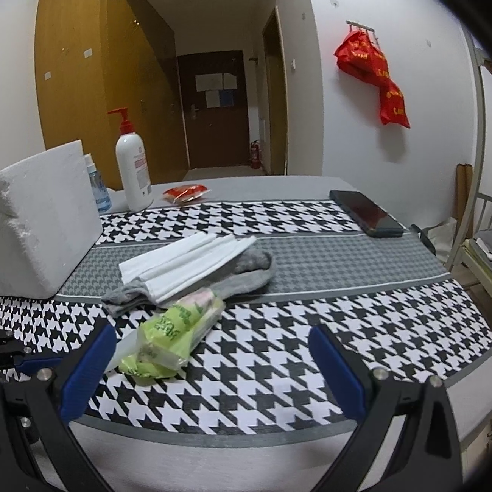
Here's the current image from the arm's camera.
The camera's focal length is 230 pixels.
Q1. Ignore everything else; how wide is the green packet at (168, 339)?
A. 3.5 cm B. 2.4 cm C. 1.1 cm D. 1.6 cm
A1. A. 3.5 cm

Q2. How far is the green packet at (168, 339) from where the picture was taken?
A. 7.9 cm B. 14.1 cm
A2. B. 14.1 cm

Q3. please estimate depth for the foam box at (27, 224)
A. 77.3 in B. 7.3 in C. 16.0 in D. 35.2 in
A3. B. 7.3 in

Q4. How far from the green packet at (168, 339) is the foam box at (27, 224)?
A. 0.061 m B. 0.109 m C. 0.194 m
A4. C. 0.194 m

